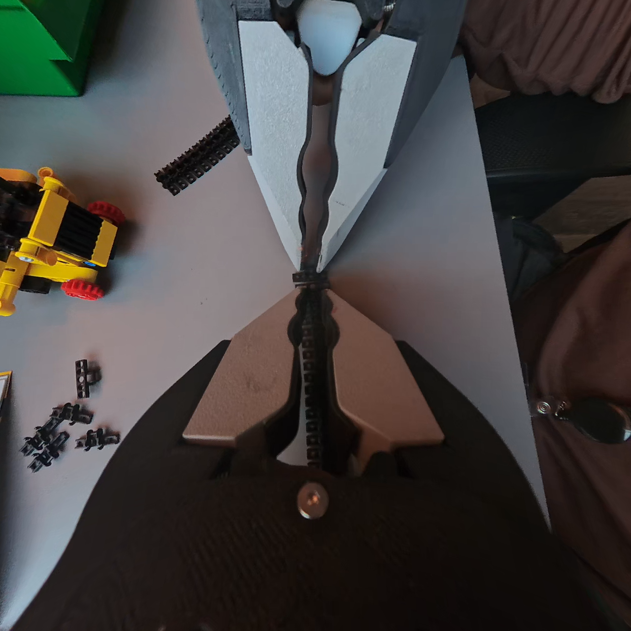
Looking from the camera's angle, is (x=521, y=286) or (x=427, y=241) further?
(x=521, y=286)

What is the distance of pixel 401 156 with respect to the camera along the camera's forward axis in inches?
7.21

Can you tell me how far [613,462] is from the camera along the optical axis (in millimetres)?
184

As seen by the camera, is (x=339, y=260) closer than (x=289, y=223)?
No

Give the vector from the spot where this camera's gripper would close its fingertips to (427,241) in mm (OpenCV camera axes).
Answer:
(72, -32, 17)

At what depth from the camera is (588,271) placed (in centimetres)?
22.9

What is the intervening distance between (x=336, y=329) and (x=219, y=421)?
0.05m

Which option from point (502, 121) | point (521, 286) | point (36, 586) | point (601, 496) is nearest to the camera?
point (36, 586)

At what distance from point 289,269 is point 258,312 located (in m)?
0.03

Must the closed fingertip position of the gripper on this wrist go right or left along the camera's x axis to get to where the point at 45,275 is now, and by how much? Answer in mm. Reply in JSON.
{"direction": "left", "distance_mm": 149}

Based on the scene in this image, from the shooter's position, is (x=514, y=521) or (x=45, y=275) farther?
(x=45, y=275)

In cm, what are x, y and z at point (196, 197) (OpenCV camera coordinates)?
(-7.9, -7.7, 17.4)

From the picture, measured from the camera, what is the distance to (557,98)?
246 mm

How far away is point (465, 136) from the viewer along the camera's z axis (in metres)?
0.19

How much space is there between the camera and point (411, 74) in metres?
0.10

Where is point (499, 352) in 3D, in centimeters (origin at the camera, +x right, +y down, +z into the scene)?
(10.7, 2.2, 15.4)

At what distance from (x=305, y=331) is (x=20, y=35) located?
234 mm

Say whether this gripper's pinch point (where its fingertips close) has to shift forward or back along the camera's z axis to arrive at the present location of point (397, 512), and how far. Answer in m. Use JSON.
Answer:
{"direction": "back", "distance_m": 0.104}

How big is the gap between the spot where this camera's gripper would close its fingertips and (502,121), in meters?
0.25

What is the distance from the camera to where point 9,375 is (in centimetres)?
14.6

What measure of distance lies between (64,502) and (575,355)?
0.35 meters

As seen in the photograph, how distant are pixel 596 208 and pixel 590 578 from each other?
4.136 feet

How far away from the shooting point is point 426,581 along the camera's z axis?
0.134 feet

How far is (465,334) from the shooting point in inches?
6.15

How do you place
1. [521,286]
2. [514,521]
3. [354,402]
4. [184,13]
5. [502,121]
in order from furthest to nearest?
[521,286] → [502,121] → [184,13] → [354,402] → [514,521]

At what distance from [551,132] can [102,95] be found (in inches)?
14.58

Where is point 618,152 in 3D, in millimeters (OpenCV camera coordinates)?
(271, -146, 237)
